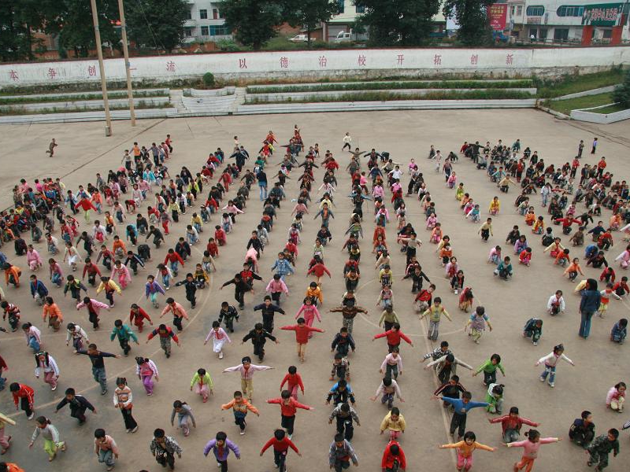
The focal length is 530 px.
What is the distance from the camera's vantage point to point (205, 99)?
38705 mm

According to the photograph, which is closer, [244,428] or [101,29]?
[244,428]

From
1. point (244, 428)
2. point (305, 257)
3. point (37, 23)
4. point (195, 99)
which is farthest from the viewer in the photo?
point (37, 23)

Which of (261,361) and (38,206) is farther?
(38,206)

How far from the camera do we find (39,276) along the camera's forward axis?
49.2 ft

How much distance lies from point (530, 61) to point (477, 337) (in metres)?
38.5

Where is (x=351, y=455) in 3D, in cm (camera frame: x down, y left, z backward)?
(327, -55, -787)

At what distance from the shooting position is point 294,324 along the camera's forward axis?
12.4 metres

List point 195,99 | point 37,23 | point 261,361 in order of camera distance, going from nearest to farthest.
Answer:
point 261,361 → point 195,99 → point 37,23

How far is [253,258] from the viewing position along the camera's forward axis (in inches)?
563

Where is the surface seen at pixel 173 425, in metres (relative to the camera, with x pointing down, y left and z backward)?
(3.31, 2.46, -9.20)

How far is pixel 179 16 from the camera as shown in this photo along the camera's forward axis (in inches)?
1836

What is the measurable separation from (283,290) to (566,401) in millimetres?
6468

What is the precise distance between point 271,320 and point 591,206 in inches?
540

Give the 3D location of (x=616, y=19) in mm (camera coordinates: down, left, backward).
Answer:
(-21659, -30072, -52508)

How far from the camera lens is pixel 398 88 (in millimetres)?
40743

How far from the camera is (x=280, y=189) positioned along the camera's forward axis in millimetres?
20118

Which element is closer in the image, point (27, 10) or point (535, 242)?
point (535, 242)

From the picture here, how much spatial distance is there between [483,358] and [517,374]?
76 centimetres

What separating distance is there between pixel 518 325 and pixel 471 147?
15.8m

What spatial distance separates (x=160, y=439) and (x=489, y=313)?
8.38m

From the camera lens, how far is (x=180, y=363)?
11041 millimetres

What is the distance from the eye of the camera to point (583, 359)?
442 inches
